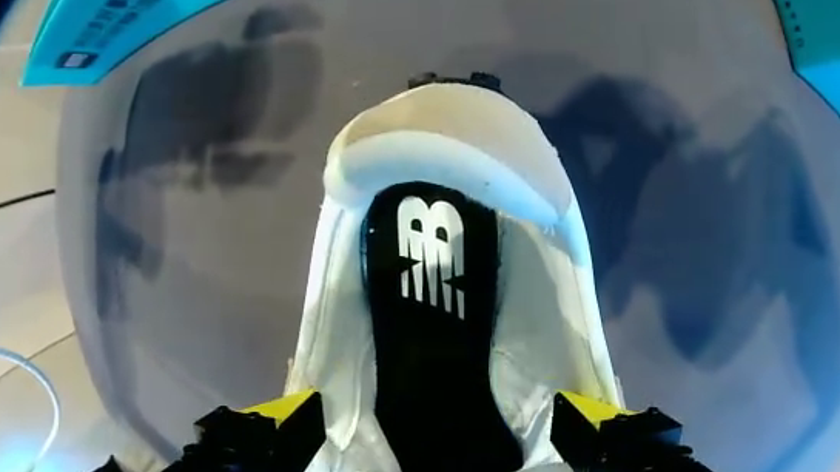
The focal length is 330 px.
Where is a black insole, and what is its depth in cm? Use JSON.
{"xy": [429, 238], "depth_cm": 13.2}
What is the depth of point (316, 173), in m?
0.173
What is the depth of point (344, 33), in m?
0.146
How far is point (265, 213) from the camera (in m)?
0.185
